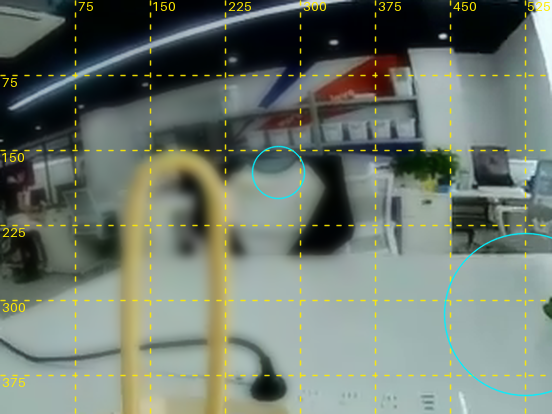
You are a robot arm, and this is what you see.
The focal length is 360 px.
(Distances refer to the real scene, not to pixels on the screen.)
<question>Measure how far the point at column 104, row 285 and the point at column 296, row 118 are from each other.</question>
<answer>approx. 450 cm</answer>
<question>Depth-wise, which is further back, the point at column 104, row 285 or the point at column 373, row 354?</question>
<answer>the point at column 104, row 285</answer>
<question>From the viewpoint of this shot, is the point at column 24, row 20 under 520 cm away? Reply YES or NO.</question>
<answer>YES</answer>
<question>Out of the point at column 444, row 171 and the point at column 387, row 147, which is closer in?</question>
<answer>the point at column 444, row 171</answer>
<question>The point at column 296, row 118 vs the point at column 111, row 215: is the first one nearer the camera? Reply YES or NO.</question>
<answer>NO</answer>
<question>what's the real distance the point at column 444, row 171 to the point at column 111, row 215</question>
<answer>approx. 313 cm</answer>
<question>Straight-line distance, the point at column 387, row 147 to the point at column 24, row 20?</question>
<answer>approx. 413 cm</answer>
